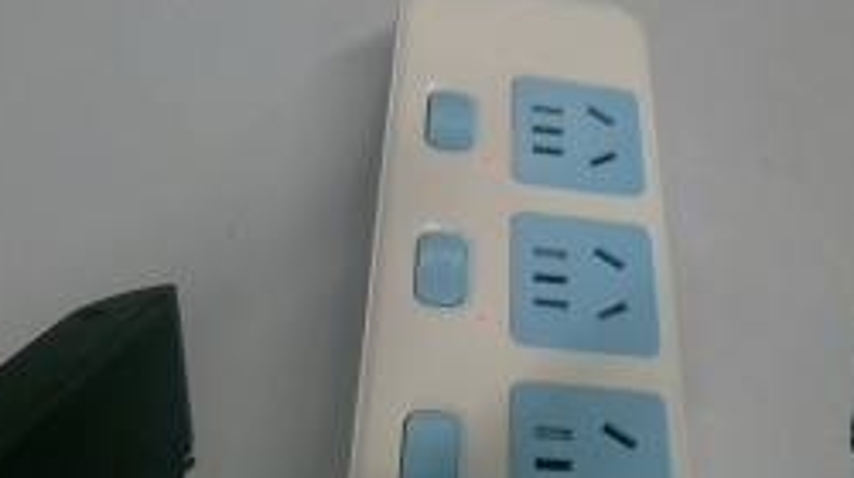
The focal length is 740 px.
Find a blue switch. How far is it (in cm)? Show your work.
Location: (432, 428)
Opposite edges: (401, 457), (459, 457)
Size in the image = 459 − 401 = 58 px
Actual size ≈ 1.2 cm
Distance = focal length × actual size ÷ size in the image = 740 × 1.2 ÷ 58 = 15.3 cm
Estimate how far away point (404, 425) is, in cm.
15.3
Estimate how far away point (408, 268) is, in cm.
16.9
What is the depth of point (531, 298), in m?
0.17
